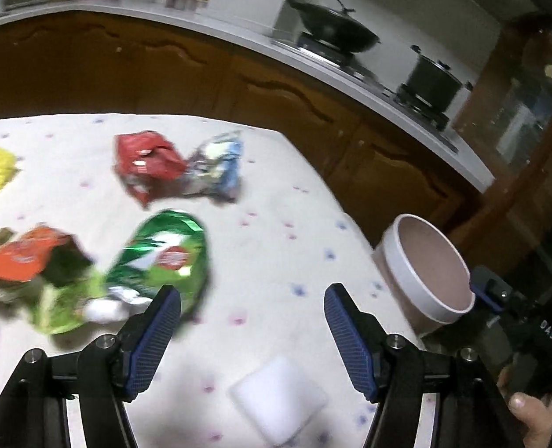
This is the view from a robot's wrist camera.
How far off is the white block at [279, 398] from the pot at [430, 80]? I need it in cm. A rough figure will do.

106 centimeters

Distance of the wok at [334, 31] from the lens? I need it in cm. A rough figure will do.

78 centimeters

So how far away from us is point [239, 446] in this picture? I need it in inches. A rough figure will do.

6 inches

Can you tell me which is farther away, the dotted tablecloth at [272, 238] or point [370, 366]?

the dotted tablecloth at [272, 238]

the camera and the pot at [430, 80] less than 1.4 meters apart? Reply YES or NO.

YES

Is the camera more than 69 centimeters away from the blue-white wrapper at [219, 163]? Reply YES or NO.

NO

